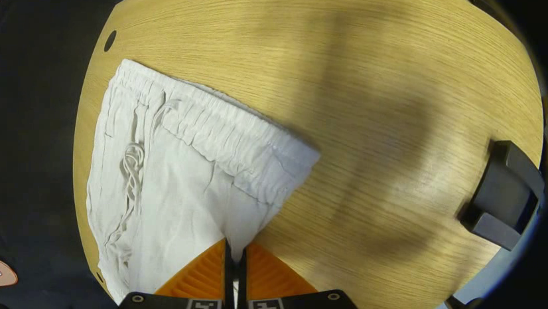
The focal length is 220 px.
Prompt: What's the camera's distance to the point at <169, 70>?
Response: The camera is 19.0 centimetres from the point at <169, 70>.

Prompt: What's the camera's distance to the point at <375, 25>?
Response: The camera is 10.9 centimetres from the point at <375, 25>.

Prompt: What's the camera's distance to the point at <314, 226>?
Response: The camera is 13.3 centimetres from the point at <314, 226>.

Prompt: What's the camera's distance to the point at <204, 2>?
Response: The camera is 17.1 centimetres from the point at <204, 2>.

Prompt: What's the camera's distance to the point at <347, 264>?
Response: The camera is 12.2 centimetres from the point at <347, 264>.

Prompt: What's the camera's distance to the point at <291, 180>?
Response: The camera is 13.7 centimetres from the point at <291, 180>.

